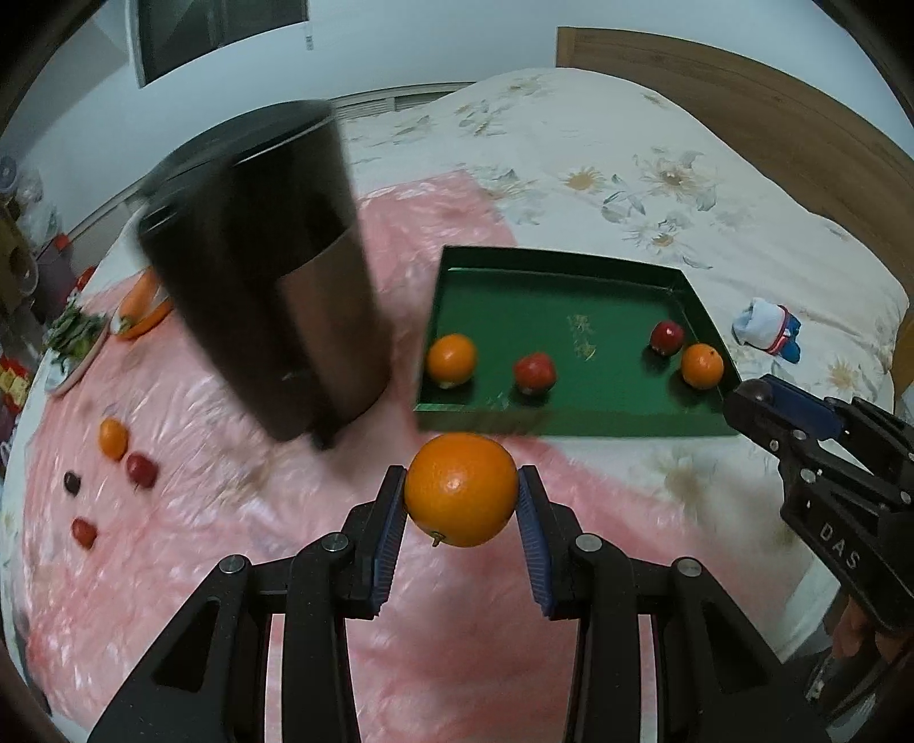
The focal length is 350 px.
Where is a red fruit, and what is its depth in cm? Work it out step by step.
Position in the image: (534, 372)
Edge pixels: (515, 380), (554, 367)
Size in the image = √((554 - 515)² + (380 - 367)²) = 41 px
True size ≈ 3.3 cm
Distance = focal length × true size / size in the image = 350 × 3.3 / 41 = 28.2 cm
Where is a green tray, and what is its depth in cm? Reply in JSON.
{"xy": [588, 310], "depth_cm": 35.0}
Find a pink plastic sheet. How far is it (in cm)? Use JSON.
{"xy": [458, 659], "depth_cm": 15.1}
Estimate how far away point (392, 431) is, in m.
0.268
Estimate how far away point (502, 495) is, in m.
0.102
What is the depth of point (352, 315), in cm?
22.7
